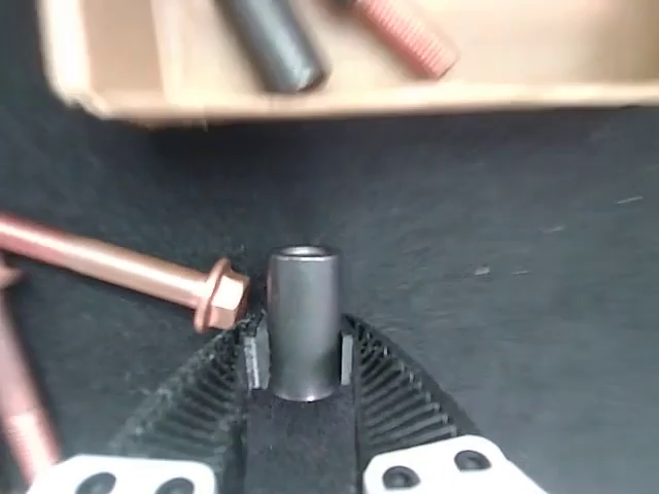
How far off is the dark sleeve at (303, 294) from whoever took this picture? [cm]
11.9 centimeters
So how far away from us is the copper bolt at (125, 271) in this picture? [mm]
139 millimeters
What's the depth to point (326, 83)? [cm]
13.8 centimeters
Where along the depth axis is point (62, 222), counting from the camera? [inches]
5.6 inches
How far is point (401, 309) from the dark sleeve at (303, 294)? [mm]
44 millimeters
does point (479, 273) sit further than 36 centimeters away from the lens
No
